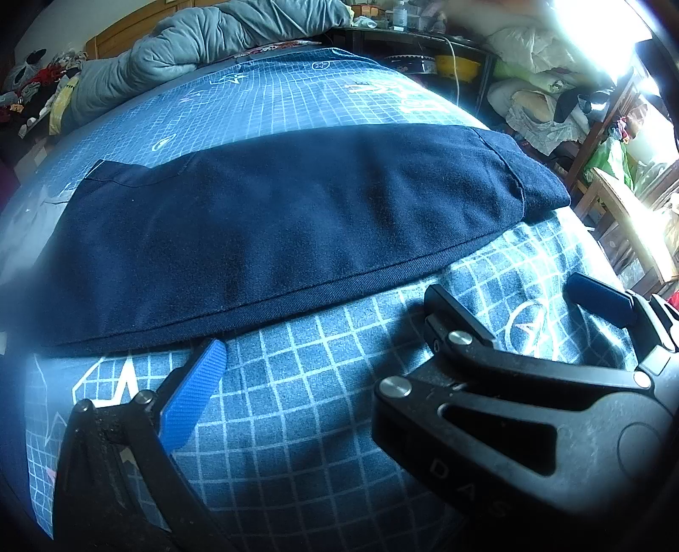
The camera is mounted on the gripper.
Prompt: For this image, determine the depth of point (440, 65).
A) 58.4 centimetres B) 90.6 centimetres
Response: B

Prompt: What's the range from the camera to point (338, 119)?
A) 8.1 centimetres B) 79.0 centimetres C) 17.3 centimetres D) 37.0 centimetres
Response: D

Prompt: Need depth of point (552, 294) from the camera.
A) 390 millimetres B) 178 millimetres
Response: B

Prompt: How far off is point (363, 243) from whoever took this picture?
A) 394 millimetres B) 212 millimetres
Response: B

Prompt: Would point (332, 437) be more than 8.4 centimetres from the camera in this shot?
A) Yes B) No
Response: A

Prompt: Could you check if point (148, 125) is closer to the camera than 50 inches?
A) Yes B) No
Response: A

